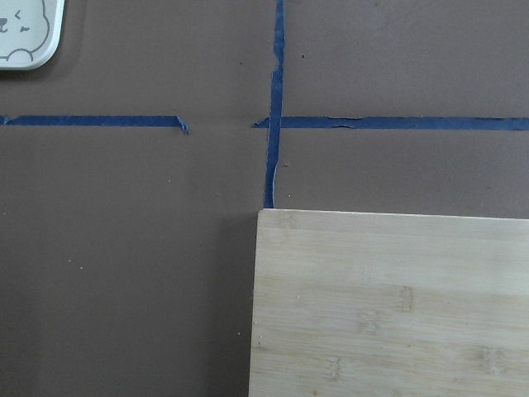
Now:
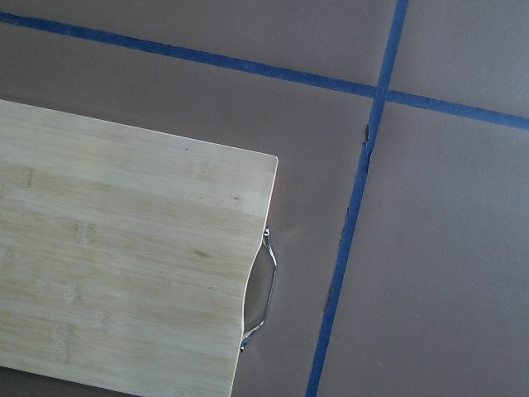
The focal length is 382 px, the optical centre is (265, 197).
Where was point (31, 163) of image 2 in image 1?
[411, 280]
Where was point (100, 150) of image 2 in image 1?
[495, 254]
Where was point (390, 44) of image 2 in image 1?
out of view
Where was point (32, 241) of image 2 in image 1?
[427, 378]
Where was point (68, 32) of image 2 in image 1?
[417, 123]
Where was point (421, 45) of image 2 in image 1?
out of view
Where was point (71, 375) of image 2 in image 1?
out of view
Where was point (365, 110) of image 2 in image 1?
out of view
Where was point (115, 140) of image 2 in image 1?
[512, 240]
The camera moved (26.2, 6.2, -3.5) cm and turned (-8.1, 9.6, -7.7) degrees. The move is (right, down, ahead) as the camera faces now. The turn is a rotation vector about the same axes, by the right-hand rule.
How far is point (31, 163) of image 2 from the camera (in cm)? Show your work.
In image 1: (411, 280)
Lens distortion: small
With the camera's turn undone = (411, 280) rotated by (8.1, -9.6, 7.7) degrees = (331, 236)
Shift in x = 331 - 31 = 300 px
Pixels from centre = 331 - 265 = 66 px
Depth = (focal length * move right - pixels from centre * move ahead) / shift = (382 * 26.2 - 66 * (-3.5)) / 300 = (10008.4 - (-231)) / 300 = 10239.4 / 300 = 34.1 cm
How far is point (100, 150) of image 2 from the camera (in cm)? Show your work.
In image 1: (495, 254)
Lens distortion: small
With the camera's turn undone = (495, 254) rotated by (8.1, -9.6, 7.7) degrees = (407, 221)
Shift in x = 407 - 100 = 307 px
Pixels from centre = 407 - 265 = 142 px
Depth = (focal length * move right - pixels from centre * move ahead) / shift = (382 * 26.2 - 142 * (-3.5)) / 307 = (10008.4 - (-497)) / 307 = 10505.4 / 307 = 34.2 cm
